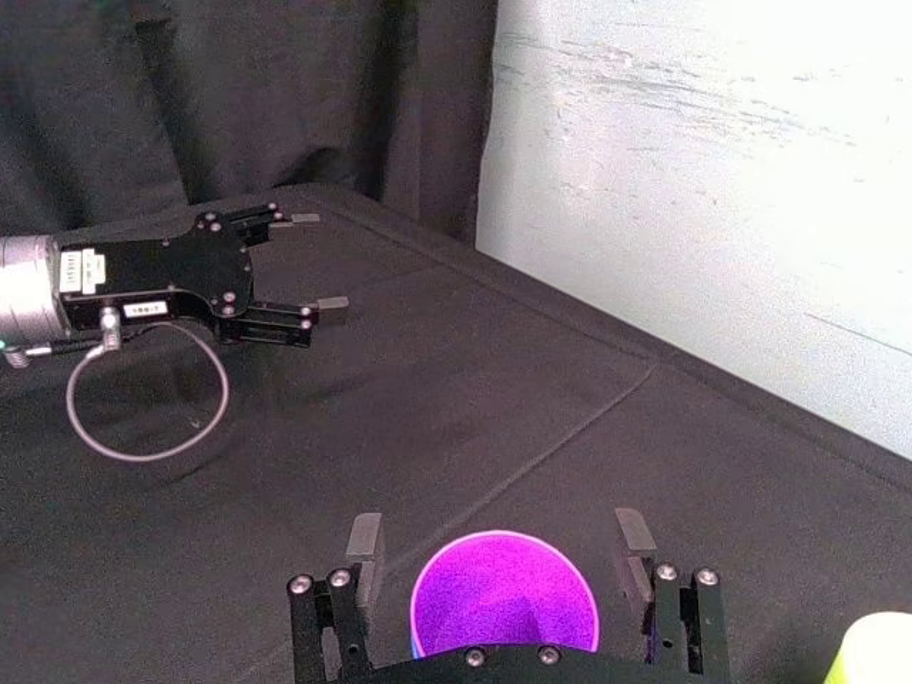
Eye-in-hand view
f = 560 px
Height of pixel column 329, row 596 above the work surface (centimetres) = 15
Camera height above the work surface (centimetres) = 27
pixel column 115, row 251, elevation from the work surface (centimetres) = 13
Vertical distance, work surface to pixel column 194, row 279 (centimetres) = 12
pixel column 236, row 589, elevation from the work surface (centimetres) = 0
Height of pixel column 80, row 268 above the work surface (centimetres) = 13
